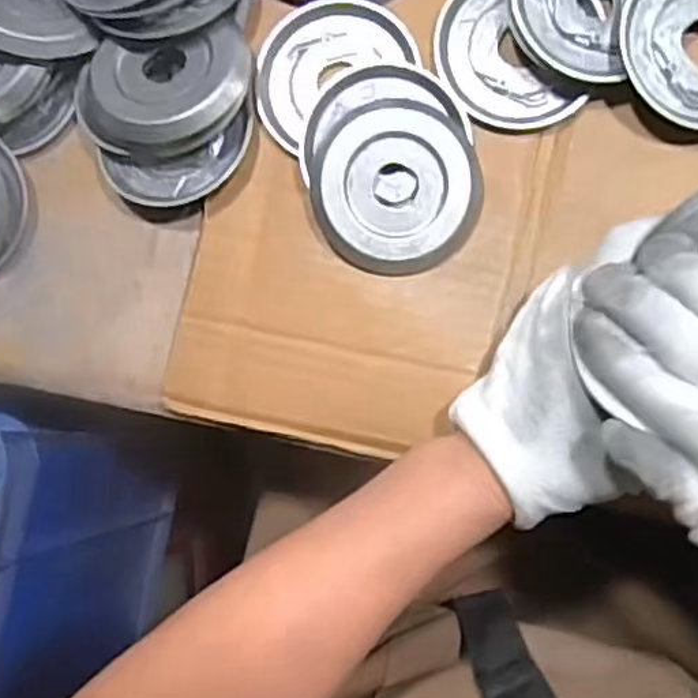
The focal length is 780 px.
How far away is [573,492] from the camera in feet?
1.095

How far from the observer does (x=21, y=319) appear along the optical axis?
0.444 metres

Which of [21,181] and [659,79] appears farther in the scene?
[21,181]

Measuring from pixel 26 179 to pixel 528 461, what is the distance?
1.038 ft

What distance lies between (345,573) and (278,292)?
15.7cm

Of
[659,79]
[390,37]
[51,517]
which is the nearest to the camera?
[659,79]

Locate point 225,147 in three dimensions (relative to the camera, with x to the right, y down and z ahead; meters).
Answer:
(-0.064, -0.106, 0.418)

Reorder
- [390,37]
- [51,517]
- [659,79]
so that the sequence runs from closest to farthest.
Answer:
1. [659,79]
2. [390,37]
3. [51,517]

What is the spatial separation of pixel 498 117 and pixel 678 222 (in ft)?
0.411

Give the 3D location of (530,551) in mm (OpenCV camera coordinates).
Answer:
(117, 130, 488)

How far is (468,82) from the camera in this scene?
399mm

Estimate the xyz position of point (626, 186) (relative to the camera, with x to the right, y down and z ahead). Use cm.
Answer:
(14.3, -8.4, 39.0)

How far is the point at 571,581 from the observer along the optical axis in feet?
1.585

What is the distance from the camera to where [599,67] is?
0.378 metres

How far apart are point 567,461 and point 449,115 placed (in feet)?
0.608

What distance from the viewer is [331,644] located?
322mm

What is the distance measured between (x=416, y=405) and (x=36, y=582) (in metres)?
0.251

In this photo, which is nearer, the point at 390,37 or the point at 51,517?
the point at 390,37

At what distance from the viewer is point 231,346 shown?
1.359 feet

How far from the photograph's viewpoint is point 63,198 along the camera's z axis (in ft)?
1.462

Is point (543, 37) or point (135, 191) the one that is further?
point (135, 191)

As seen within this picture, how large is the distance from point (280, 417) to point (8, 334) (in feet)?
0.536

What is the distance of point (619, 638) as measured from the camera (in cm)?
47.3
